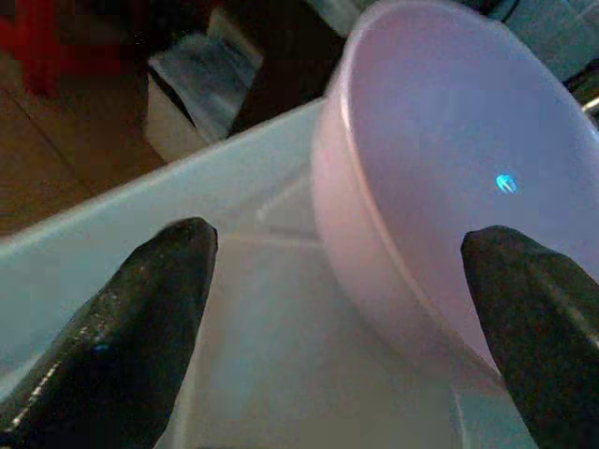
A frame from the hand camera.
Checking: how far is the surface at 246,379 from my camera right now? 11.1 centimeters
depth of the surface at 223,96 82.8 centimeters
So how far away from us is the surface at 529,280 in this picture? 7.2 centimeters
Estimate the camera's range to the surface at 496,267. 8.3 centimeters
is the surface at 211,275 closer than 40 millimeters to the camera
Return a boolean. False
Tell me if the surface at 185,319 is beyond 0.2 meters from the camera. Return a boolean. False
